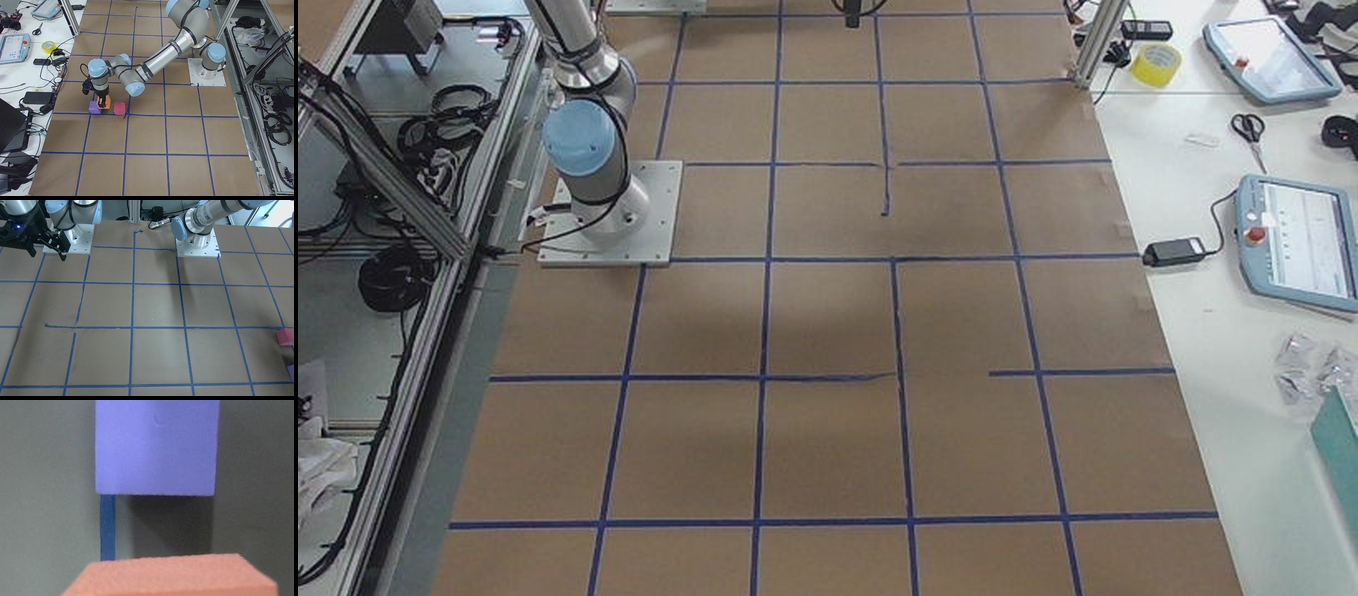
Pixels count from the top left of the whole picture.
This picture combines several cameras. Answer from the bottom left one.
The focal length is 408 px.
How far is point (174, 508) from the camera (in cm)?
26.0
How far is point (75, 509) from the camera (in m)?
0.261
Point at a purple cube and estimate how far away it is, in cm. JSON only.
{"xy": [158, 429], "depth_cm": 20.4}
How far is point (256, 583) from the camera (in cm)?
11.5
